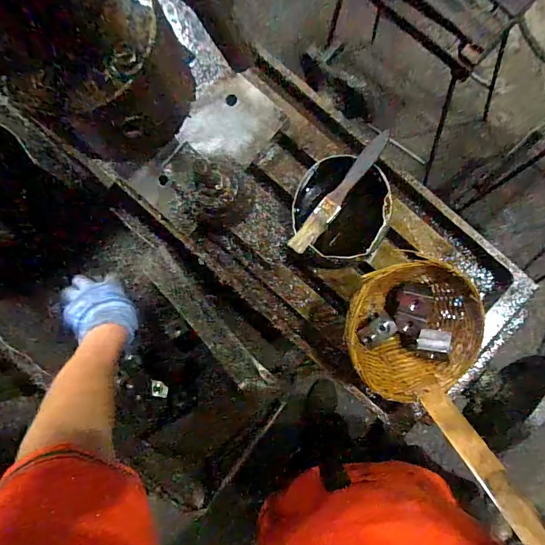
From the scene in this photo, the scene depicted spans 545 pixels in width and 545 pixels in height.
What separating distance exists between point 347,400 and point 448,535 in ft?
0.567

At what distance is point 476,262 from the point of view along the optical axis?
43.9cm

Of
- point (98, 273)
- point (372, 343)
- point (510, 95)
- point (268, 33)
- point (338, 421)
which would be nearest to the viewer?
point (372, 343)

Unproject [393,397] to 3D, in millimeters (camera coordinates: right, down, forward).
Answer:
(116, 120, 339)

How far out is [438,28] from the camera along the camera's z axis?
77.6cm

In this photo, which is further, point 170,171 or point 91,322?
point 91,322

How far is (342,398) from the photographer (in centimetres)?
42.6

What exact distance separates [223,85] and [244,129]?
5.8cm

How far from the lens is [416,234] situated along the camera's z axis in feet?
1.414

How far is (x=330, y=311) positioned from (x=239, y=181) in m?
0.183

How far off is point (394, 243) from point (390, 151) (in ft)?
2.992

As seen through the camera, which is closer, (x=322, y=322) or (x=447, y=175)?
(x=322, y=322)

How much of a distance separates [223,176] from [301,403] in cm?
27.8

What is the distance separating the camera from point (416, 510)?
1.018ft

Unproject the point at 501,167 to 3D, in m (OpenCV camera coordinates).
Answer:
(0.642, -0.289, 1.038)

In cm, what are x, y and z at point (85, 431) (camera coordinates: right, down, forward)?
(-15.6, 13.6, 32.5)

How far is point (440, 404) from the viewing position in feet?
1.091

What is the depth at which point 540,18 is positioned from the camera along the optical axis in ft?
4.482

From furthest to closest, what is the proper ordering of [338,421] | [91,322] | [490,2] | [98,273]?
[490,2]
[98,273]
[91,322]
[338,421]

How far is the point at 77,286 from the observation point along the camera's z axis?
0.554m

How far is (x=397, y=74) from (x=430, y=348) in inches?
43.52

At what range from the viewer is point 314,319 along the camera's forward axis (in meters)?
0.436
